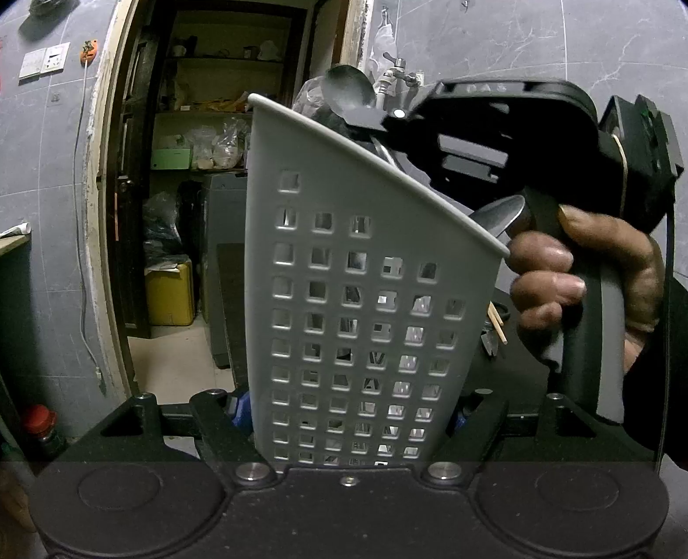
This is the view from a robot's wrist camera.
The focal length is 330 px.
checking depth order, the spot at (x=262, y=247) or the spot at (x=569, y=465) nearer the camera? spot at (x=569, y=465)
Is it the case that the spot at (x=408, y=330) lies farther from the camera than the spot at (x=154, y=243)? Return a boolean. false
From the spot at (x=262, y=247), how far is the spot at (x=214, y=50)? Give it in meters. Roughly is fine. 2.25
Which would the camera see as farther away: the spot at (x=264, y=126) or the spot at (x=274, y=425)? spot at (x=274, y=425)
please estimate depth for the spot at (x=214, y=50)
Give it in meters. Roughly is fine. 1.59
